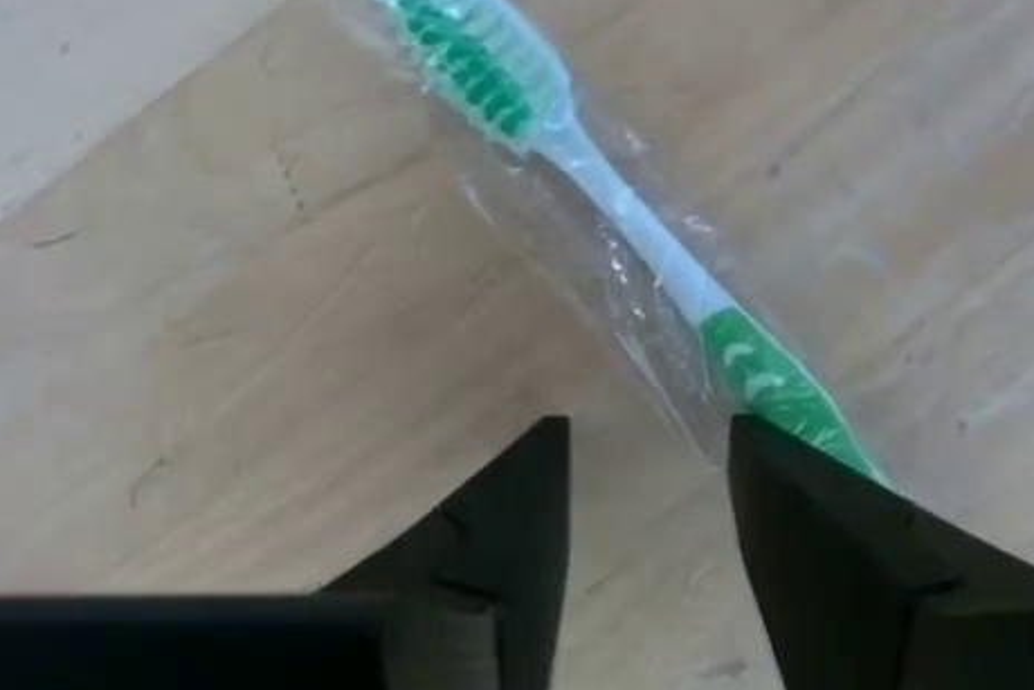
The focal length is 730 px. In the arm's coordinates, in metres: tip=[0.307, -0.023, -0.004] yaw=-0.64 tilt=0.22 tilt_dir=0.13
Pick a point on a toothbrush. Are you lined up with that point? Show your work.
Toothbrush: at (491, 66)
Going straight down, the gripper lands at: (640, 430)
Gap right in the picture ≈ -0.021 m
Gap up in the picture ≈ 0.053 m
Picture right, in the arm's axes = (cos(yaw), sin(yaw)) = (cos(-0.64), sin(-0.64)) = (0.802, -0.597)
Picture up, in the arm's axes = (-sin(yaw), cos(yaw)) = (0.597, 0.802)
Move = gap right * picture right + gap up * picture up = -0.021 * (0.802, -0.597) + 0.053 * (0.597, 0.802) = (0.015, 0.055) m
Target = tip + move = (0.307, -0.023) + (0.015, 0.055) = (0.322, 0.032) m
Length of the move = sqrt(0.015^2 + 0.055^2) = 0.057 m
Lined up (within 0.02 m)? 0.057 >= 0.02, so no
